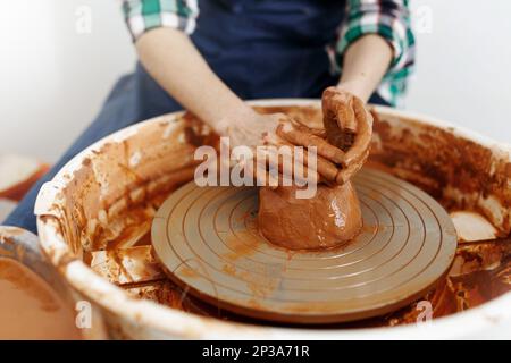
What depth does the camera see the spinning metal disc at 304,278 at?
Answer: It's roughly 32.4 in from the lens.
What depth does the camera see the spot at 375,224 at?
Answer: It's roughly 36.0 in from the lens.
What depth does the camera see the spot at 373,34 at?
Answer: It's roughly 43.5 in from the lens.
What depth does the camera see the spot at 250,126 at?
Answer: It's roughly 35.4 in from the lens.
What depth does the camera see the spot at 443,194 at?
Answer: It's roughly 42.3 in from the lens.
